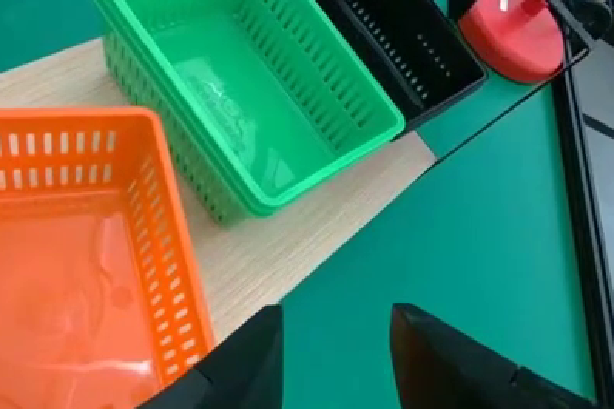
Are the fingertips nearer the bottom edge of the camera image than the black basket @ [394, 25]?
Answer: yes
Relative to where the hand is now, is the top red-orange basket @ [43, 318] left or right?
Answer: left
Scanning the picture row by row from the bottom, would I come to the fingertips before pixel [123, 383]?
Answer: no
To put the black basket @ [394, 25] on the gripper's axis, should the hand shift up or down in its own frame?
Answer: up
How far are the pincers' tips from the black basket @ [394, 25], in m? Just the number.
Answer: 0.315
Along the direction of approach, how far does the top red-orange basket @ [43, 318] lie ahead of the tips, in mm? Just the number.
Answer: 108
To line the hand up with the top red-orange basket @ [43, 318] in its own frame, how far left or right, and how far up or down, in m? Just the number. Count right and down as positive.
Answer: (-0.125, 0.062)
